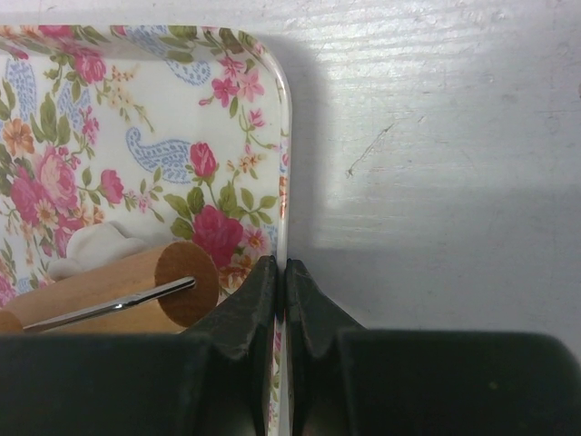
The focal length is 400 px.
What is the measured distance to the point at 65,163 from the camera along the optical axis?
17.9 centimetres

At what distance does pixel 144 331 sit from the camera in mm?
134

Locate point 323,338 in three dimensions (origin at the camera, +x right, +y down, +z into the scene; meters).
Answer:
(0.006, 0.023, 0.075)

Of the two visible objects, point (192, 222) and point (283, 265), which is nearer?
point (283, 265)

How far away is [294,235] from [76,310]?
0.269ft

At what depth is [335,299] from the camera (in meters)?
0.147

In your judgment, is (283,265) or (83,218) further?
(83,218)

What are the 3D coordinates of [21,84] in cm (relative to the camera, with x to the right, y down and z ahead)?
(-12.1, -6.0, 17.4)

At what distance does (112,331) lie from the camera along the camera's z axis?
5.32 inches

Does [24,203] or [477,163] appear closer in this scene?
[477,163]

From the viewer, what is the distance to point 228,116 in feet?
0.465

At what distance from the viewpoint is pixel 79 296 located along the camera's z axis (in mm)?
141

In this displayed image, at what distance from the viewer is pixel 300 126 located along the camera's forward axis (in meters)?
0.132

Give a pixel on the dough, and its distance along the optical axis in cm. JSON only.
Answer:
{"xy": [93, 246], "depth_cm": 17.6}

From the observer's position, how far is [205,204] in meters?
0.157

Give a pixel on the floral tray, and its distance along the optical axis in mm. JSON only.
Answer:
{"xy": [132, 91], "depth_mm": 152}

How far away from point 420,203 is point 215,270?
8.0 cm

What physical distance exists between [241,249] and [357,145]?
0.203ft

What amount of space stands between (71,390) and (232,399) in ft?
0.089
